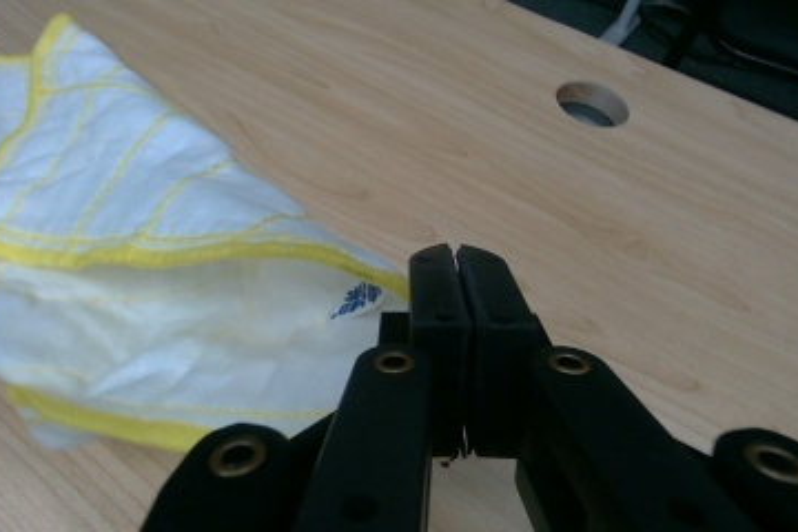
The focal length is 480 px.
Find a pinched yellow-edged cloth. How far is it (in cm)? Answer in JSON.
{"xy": [149, 293], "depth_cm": 19.3}
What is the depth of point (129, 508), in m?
0.16
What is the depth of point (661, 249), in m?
0.25
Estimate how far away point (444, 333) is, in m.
0.08
